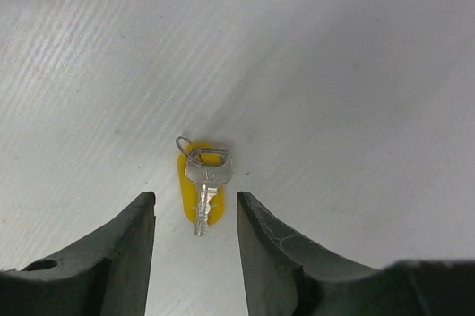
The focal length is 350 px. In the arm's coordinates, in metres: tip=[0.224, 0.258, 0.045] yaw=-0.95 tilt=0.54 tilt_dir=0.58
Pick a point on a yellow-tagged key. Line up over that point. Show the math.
Yellow-tagged key: at (203, 166)
Where the gripper would land: (195, 172)
Offset right in the image ≈ 0.004 m
Offset up in the image ≈ 0.003 m
Image right, in the arm's axes = (cos(yaw), sin(yaw)) = (cos(-0.95), sin(-0.95)) = (0.582, -0.813)
Image up, in the arm's axes = (-sin(yaw), cos(yaw)) = (0.813, 0.582)
Move = offset right × image right + offset up × image up = 0.004 × (0.582, -0.813) + 0.003 × (0.813, 0.582) = (0.005, -0.002) m
Target = tip + move = (0.224, 0.258) + (0.005, -0.002) = (0.229, 0.256) m
Length of the move = √(0.005² + (-0.002)²) = 0.005 m
Lined up to begin with (within 0.02 m)? 0.005 < 0.02, so yes
